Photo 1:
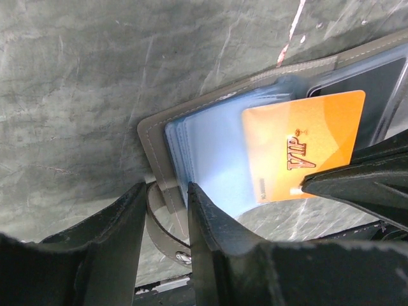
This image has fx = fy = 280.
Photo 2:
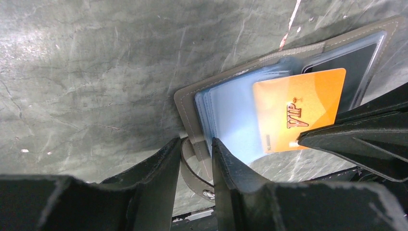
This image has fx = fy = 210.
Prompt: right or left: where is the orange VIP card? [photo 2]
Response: Right.

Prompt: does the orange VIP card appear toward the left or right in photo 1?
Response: Right.

